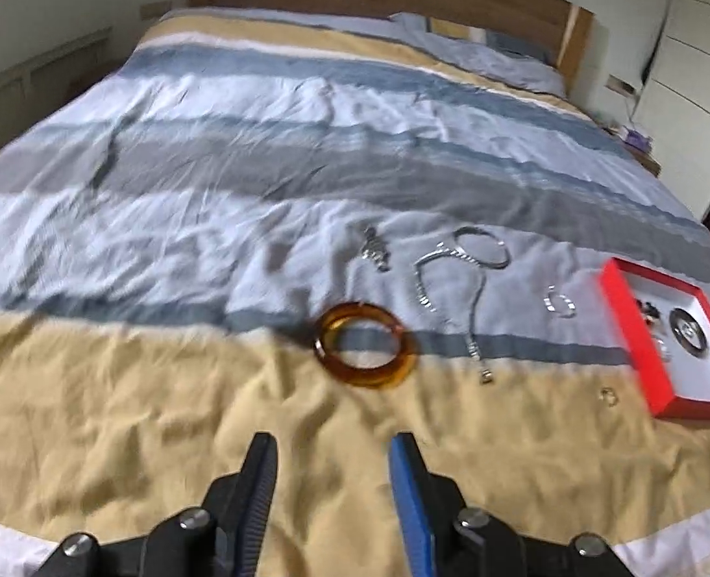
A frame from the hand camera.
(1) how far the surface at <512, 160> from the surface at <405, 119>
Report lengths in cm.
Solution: About 21.4 centimetres, straight-line.
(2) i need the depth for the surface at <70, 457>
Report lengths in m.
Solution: The surface at <70, 457> sits about 0.198 metres away.
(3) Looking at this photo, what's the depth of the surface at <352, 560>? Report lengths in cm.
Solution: Somewhere near 18.9 centimetres.
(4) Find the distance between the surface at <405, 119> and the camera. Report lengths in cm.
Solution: 72.1 centimetres or so.
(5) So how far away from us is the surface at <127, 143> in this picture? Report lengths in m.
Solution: Its depth is about 0.513 metres.
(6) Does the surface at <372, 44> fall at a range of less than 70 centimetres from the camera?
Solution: no
